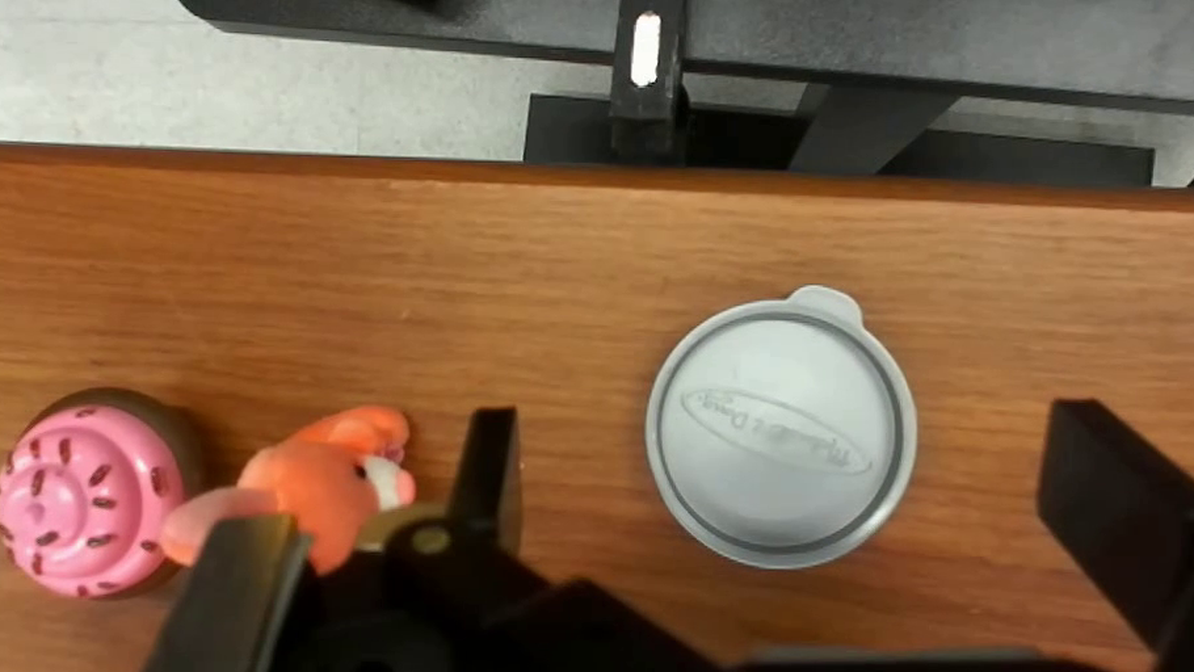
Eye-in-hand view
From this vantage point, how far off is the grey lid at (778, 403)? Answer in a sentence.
Looking through the camera, the grey lid at (778, 403) is about 9.9in away.
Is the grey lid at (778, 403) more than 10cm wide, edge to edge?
no
